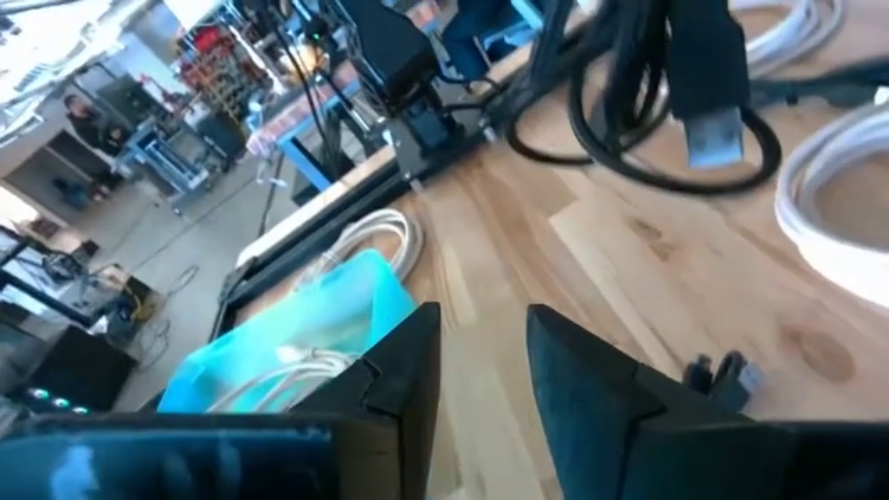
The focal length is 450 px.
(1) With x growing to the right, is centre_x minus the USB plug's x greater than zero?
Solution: no
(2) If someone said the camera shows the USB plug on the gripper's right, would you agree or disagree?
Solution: agree
